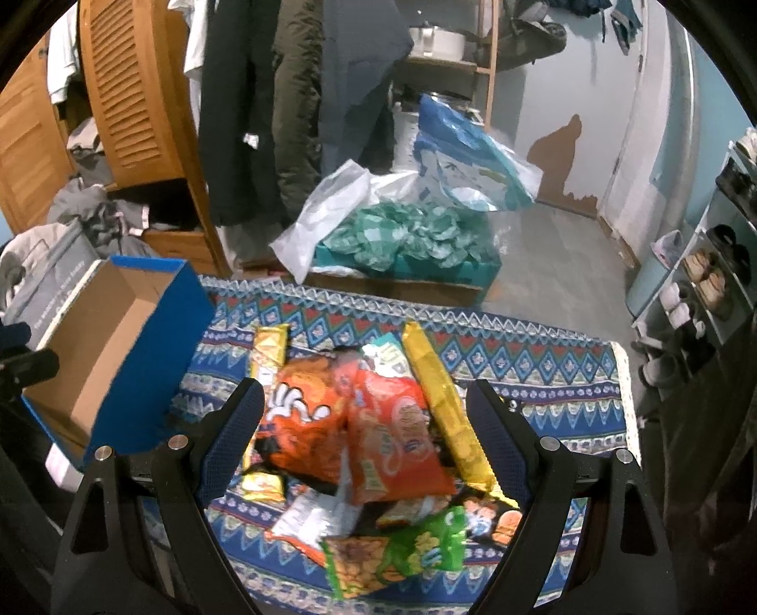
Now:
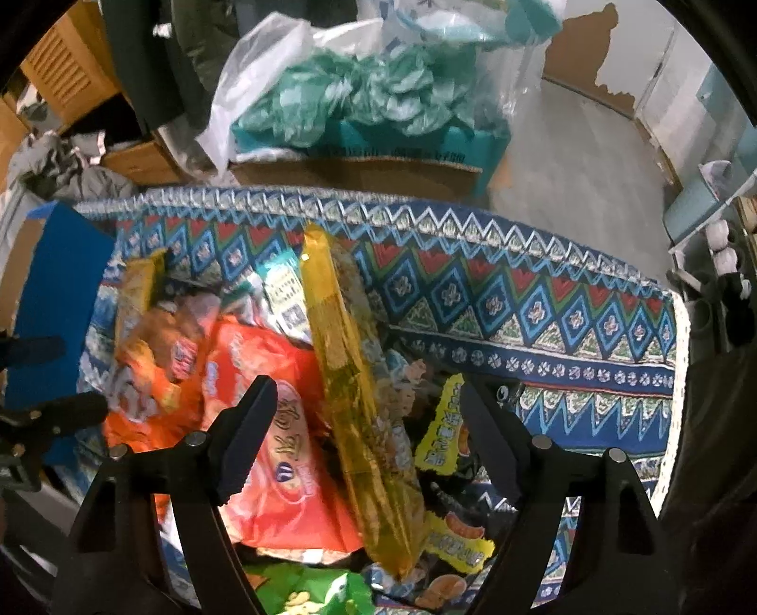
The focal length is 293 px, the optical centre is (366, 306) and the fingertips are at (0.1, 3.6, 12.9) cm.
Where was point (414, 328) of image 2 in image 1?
[460, 376]
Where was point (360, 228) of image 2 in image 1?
[426, 323]
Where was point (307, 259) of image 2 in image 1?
[407, 335]
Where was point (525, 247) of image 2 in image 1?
[515, 329]
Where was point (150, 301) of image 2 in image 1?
[284, 356]
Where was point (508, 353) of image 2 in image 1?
[512, 387]
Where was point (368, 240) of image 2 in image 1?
[431, 330]
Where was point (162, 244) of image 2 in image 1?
[279, 321]
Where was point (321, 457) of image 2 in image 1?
[432, 437]
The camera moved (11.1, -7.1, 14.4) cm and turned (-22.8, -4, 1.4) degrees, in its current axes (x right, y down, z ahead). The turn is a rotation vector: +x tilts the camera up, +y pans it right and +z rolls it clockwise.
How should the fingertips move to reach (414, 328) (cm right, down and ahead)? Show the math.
In image 1: (460, 376)
Lens distortion: too large to triangulate
Estimated depth ≈ 21.0 cm
Right of the camera = (x - centre x) * depth / focal length = (414 - 366) * 21.0 / 293 = 3.4 cm
Down from the camera = (y - centre y) * depth / focal length = (328 - 306) * 21.0 / 293 = 1.6 cm
From the fingertips = (right, down, depth) - fingertips = (3.4, 1.6, 21.0) - (0.1, 3.6, 12.9) = (3.3, -2.0, 8.1) cm
Between the fingers? no
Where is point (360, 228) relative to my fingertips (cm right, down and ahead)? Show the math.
In image 1: (426, 323)
Lens distortion: small
Without the rotation = (426, 323) rotated by (22.8, 4, -1.4) degrees = (451, 200)
Disparity in x = 451 - 360 = 91 px
Pixels from centre = 451 - 366 = 85 px
Depth = (focal length * move right - pixels from centre * move ahead) / disparity = (293 * 11.1 - 85 * 14.4) / 91 = (3252.3 - 1224) / 91 = 2028.3 / 91 = 22.3 cm
Right of the camera ≈ -0.4 cm
Down from the camera ≈ -6.1 cm
From the fingertips = (right, down, depth) - fingertips = (-0.4, -6.1, 22.3) - (0.1, 3.6, 12.9) = (-0.5, -9.7, 9.4) cm
Between the fingers? no
